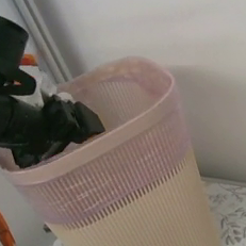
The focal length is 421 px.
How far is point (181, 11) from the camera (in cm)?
67.7
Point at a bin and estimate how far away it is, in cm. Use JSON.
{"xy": [141, 208], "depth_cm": 53.9}
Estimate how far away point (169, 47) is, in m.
0.74
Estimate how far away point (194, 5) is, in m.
0.65
